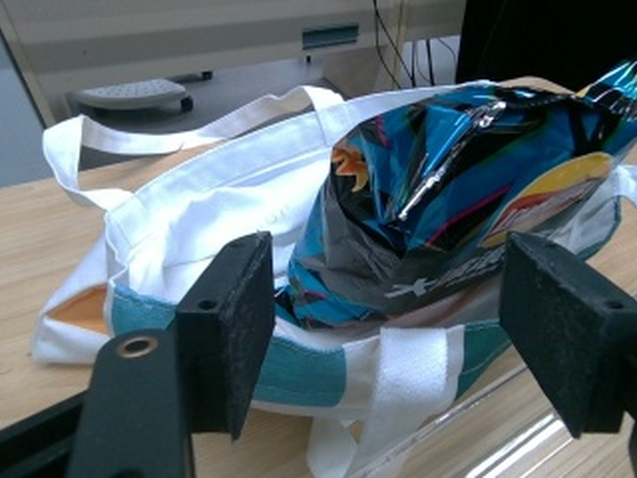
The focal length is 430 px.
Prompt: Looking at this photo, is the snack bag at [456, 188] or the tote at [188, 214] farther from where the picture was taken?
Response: the tote

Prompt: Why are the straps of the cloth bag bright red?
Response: They aren't; the straps are white.

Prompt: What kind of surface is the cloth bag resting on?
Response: It is resting on a light wood-coloured tabletop.

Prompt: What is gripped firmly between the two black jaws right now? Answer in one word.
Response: Nothing

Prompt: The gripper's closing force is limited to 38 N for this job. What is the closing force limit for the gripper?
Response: The closing force is limited to 38 N.

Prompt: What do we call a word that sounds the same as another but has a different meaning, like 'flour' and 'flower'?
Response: Such a word is called a homophone.

